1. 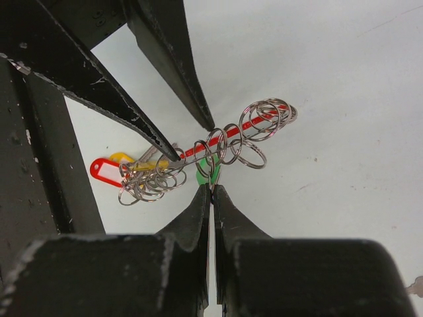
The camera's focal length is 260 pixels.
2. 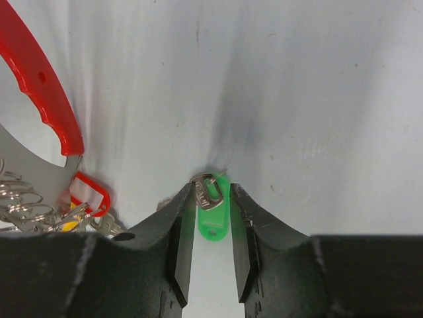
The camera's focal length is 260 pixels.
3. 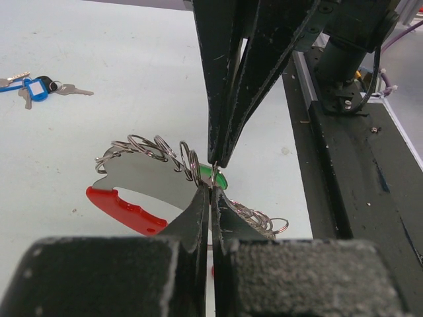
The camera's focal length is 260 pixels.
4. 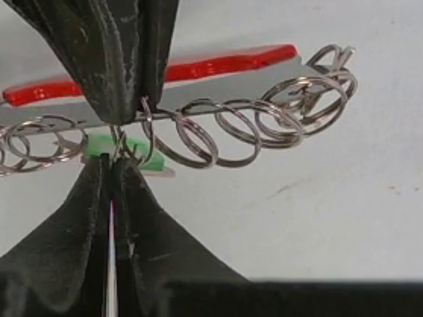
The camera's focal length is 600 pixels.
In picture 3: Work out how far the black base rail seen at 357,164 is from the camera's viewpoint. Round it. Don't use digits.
thirty-three centimetres
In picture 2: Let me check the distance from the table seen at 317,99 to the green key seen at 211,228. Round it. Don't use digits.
eleven centimetres
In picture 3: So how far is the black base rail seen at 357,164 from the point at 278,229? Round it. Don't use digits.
fifteen centimetres
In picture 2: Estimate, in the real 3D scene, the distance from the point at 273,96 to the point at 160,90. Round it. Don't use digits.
eight centimetres
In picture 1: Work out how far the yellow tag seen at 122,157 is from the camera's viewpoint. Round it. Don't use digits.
twenty-seven centimetres
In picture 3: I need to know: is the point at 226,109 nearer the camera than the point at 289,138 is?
yep
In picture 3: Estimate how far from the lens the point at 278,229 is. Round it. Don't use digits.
twenty-seven centimetres
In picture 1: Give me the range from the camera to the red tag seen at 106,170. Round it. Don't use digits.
twenty-seven centimetres
